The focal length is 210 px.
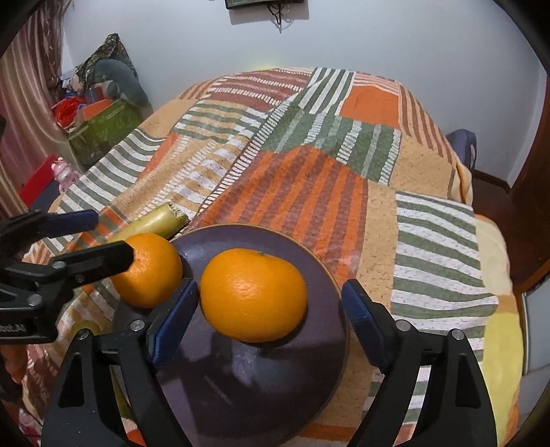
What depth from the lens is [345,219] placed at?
202 mm

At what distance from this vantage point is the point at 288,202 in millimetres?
226

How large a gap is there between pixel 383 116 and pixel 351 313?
383 mm

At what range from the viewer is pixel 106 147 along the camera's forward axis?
31.83 inches

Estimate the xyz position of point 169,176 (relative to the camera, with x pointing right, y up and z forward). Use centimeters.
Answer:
(-14.6, 7.6, 28.3)

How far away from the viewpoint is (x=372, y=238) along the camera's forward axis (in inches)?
7.13

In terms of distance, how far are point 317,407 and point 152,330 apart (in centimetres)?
10.5

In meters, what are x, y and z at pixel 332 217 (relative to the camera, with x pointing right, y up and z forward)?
(0.063, 0.010, 0.205)

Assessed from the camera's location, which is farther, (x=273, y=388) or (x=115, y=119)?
(x=115, y=119)

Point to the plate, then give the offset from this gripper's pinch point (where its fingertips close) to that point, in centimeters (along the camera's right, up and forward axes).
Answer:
[248, 389], offset (-1.6, -7.5, -1.4)

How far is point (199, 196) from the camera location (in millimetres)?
248

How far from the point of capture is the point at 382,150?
268 millimetres

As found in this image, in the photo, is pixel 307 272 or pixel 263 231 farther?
pixel 263 231

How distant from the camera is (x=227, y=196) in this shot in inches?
8.86

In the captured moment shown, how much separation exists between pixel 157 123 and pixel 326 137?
1.089 ft

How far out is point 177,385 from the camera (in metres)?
0.118

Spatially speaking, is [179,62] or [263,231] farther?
[179,62]

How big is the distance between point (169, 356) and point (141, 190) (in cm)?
25.9
